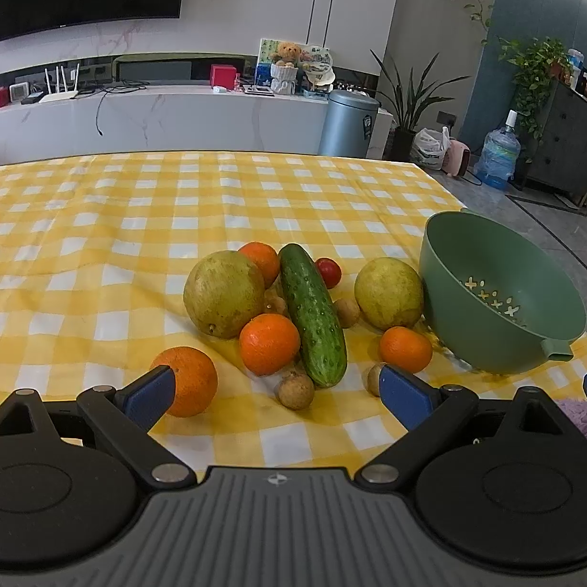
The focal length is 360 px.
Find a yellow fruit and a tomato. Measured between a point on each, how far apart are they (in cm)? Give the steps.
Yellow fruit: pixel (388, 287), depth ≈ 28.1 cm
Tomato: pixel (326, 266), depth ≈ 33.6 cm
Difference across the image ≈ 4.7 cm
Depth difference = 33.6 - 28.1 = 5.5 cm
Straight-line distance = sqrt(difference across the image^2 + depth difference^2) = sqrt(4.7^2 + 5.5^2) = 7.2 cm
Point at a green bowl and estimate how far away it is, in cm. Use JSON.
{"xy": [478, 270], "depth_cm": 37.7}
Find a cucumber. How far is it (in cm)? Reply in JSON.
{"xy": [311, 307], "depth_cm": 27.0}
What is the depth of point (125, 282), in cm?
29.3
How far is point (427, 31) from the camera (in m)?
1.621
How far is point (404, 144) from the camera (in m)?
1.899
